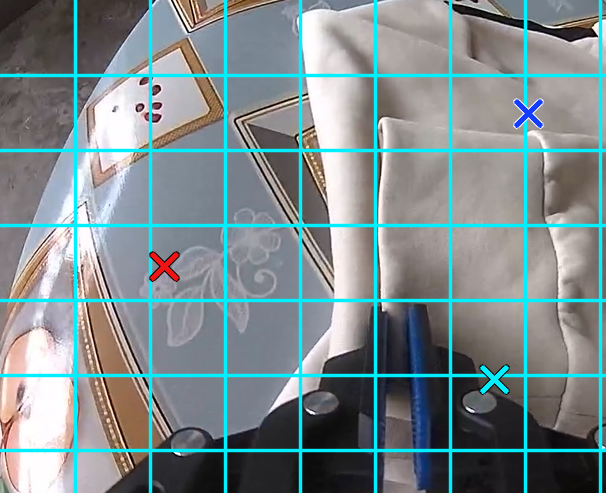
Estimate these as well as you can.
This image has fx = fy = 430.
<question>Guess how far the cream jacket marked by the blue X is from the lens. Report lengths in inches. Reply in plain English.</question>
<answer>Measured from the camera, the cream jacket marked by the blue X is 7.0 inches away.</answer>
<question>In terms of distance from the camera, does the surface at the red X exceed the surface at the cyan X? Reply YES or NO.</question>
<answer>YES.</answer>
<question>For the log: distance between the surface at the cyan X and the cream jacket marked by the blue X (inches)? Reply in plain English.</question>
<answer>In the real scene, the surface at the cyan X and the cream jacket marked by the blue X are separated by 5.2 inches, point to point.</answer>
